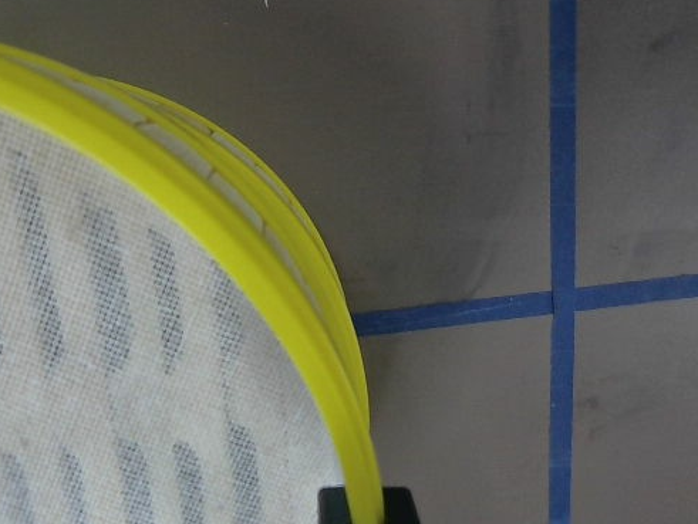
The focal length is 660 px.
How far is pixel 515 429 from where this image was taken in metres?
0.278

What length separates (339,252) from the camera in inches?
9.85

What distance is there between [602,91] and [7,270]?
0.212 m

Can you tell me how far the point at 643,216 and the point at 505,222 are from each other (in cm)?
5.6

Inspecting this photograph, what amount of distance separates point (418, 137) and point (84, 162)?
14.1 centimetres

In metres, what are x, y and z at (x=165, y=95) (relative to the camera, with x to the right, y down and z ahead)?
(-0.064, -0.058, 0.230)

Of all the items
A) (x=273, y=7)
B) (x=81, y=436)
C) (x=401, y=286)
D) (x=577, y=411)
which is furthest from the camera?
(x=577, y=411)

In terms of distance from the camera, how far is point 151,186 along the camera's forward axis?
0.360 ft

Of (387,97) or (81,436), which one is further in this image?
(387,97)

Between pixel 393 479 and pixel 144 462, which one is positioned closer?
pixel 144 462

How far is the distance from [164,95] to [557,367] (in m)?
0.188

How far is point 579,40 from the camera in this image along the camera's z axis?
24.6cm

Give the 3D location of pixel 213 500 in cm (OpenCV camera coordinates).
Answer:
(-3.4, 6.0, 16.1)

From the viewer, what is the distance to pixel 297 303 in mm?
119

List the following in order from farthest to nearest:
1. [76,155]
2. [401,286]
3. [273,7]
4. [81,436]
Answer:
[401,286] > [273,7] > [81,436] > [76,155]

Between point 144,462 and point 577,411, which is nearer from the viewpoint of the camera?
point 144,462

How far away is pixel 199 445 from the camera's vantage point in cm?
15.7

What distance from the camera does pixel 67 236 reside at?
140mm

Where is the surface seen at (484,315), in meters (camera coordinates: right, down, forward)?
(0.054, 0.022, 0.265)

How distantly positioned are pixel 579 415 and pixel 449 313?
0.075m

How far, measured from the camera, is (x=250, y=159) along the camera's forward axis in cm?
23.5

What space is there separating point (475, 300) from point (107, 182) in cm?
16.6

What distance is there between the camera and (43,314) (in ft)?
0.480
